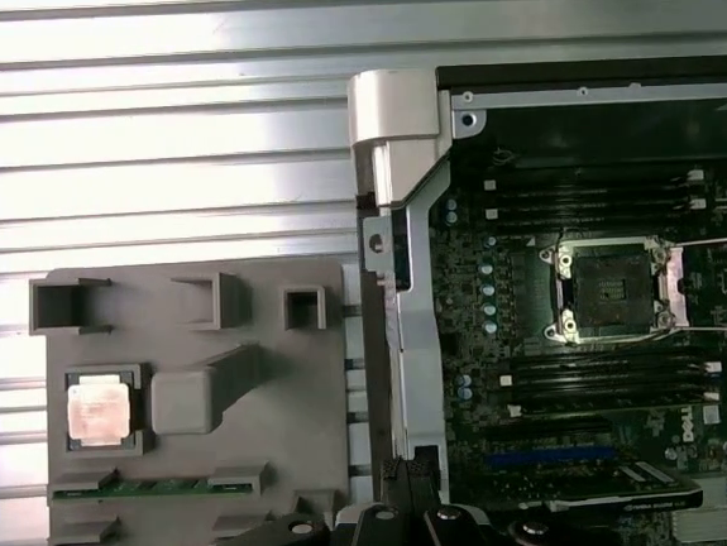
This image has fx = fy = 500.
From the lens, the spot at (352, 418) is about 14.7 inches away.
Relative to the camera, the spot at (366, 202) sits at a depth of 13.5 inches.
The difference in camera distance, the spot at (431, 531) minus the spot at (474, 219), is -9.9 inches.
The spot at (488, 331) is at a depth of 13.7 inches.
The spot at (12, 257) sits 15.0 inches from the camera.
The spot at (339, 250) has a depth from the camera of 14.9 inches.
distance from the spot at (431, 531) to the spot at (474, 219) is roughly 10.9 inches
